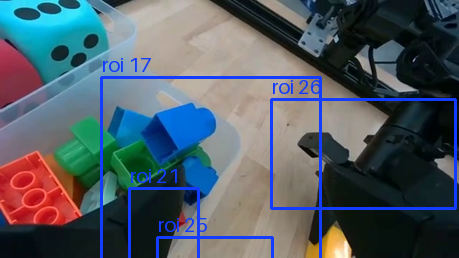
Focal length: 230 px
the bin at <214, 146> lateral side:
left
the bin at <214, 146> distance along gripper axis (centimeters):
17
